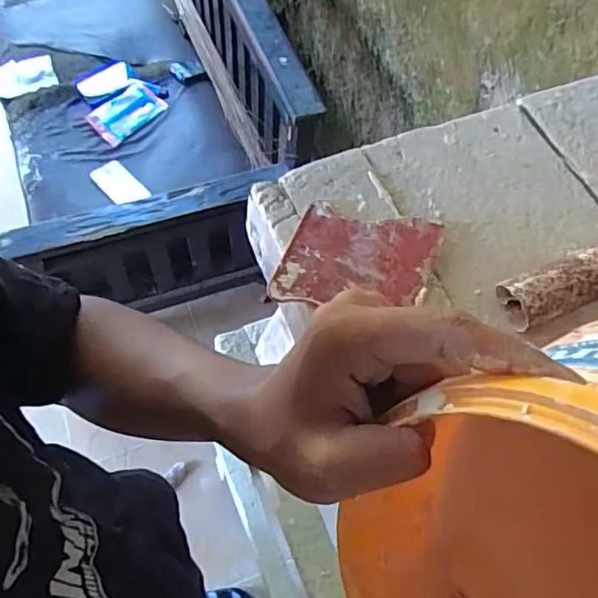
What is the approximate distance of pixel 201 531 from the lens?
1371mm

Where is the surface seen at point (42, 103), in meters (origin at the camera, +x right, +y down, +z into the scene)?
(-0.633, -0.482, 1.390)

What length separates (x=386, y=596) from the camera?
0.25 m

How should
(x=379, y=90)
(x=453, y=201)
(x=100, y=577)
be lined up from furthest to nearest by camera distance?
(x=379, y=90) > (x=453, y=201) > (x=100, y=577)

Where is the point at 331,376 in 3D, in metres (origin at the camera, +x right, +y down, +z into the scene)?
(0.012, 0.028, 0.204)

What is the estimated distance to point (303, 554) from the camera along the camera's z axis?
0.63 meters

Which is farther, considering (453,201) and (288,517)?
(288,517)

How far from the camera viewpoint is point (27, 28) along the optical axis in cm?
151.1

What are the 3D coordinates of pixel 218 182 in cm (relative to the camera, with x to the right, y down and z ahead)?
(-16.8, -24.3, 117.9)

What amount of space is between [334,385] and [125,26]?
1.59m

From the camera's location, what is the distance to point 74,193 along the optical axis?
1.34 m

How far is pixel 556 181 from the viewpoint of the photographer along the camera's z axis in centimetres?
46.0

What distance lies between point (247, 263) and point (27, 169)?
0.57 meters

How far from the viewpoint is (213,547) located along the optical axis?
1353 mm

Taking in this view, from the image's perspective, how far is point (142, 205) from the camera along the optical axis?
1.16 meters

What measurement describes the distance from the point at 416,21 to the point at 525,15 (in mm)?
280

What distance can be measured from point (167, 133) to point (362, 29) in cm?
51.9

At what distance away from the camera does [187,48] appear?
151.6 cm

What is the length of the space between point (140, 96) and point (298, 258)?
46.40 inches

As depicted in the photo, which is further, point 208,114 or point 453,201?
point 208,114

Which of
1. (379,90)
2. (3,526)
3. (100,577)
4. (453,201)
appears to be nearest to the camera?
(3,526)

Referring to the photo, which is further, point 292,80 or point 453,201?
point 292,80

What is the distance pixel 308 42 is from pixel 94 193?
717 millimetres
